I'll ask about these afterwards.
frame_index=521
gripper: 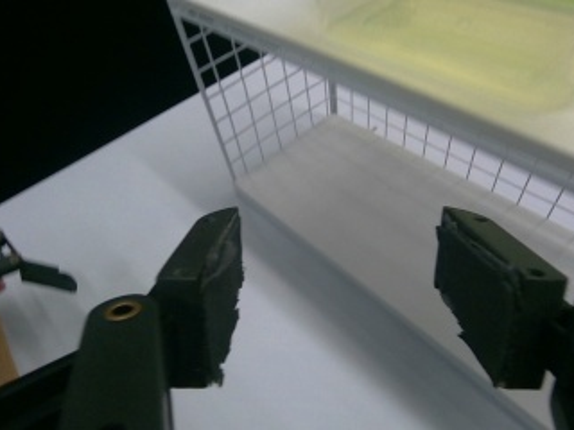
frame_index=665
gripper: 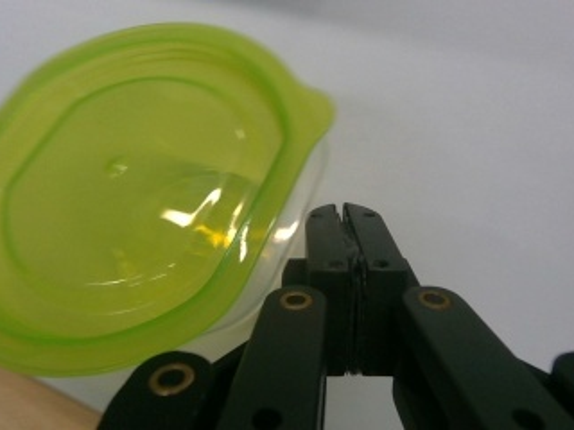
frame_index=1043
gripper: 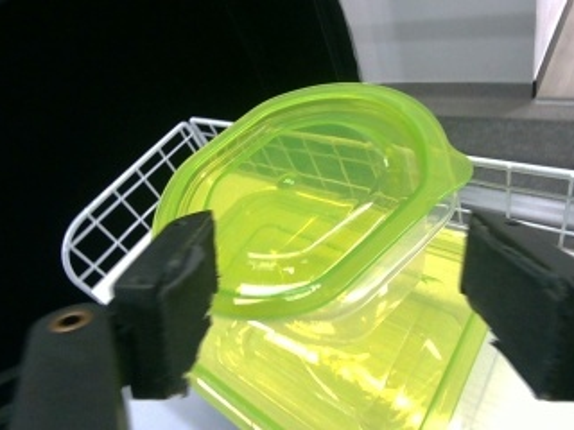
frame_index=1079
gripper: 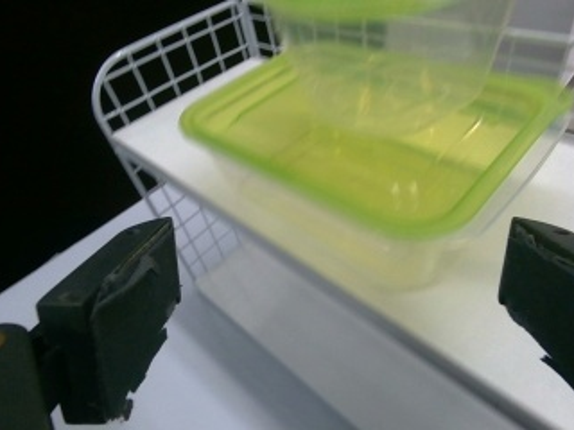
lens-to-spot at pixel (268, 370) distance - 356 mm
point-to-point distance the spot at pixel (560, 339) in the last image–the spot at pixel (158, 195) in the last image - 559 mm
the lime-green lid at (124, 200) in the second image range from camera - 172 mm
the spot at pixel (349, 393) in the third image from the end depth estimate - 141 mm
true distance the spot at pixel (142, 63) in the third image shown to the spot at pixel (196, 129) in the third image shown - 928 mm
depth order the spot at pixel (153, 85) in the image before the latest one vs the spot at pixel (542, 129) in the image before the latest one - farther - The spot at pixel (542, 129) in the image before the latest one
